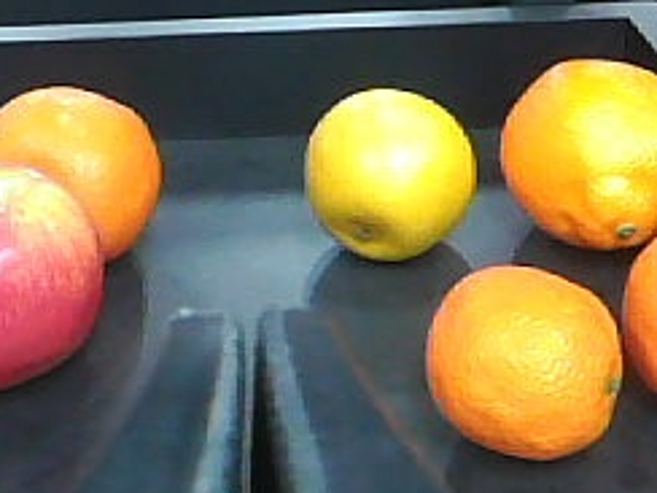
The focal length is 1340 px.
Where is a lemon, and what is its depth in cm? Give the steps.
Location: (391, 171)
Opposite edges: (305, 175), (475, 175)
Size in pixels = 475 - 305 = 170 px
Real size ≈ 8.2 cm
Depth = focal length · real size / size in pixels = 1340 · 8.2 / 170 = 64.6 cm
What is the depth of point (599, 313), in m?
0.51
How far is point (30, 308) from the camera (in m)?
0.54
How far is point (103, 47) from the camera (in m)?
0.78
